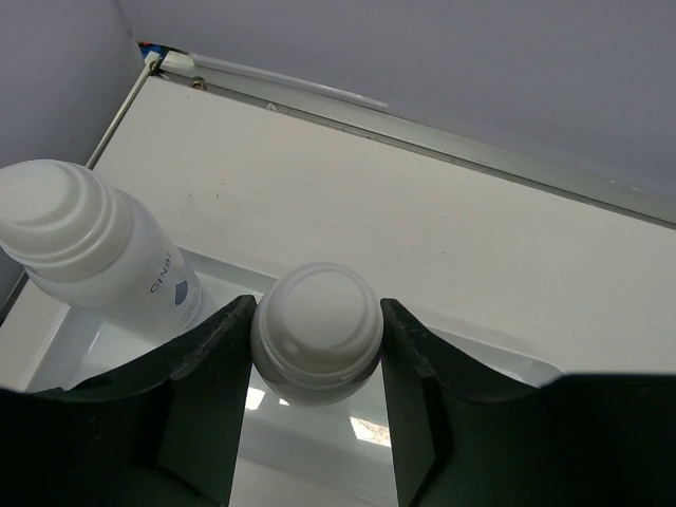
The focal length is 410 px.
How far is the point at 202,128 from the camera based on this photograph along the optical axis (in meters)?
0.305

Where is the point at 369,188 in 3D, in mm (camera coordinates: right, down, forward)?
(25, -51, 297)

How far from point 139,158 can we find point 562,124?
30.6 cm

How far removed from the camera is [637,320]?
0.276 meters

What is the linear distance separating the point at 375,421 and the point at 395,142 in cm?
21.2

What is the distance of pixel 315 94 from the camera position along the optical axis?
0.339 m

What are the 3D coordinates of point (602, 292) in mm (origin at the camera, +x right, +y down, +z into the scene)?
(185, 22, 281)

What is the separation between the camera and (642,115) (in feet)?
0.893

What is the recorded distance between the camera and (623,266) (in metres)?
0.290

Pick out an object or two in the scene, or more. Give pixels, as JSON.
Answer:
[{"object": "clear bottle", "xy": [317, 336]}]

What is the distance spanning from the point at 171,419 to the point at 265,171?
0.801 ft

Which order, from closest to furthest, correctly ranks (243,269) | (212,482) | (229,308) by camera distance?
(212,482) < (229,308) < (243,269)

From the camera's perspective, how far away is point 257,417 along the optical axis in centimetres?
23.4

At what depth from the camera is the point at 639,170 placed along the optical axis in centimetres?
31.8

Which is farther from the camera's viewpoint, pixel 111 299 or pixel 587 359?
pixel 587 359

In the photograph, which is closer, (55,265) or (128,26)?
(55,265)

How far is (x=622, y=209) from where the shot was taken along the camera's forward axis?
325 mm

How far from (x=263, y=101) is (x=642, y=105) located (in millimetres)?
269
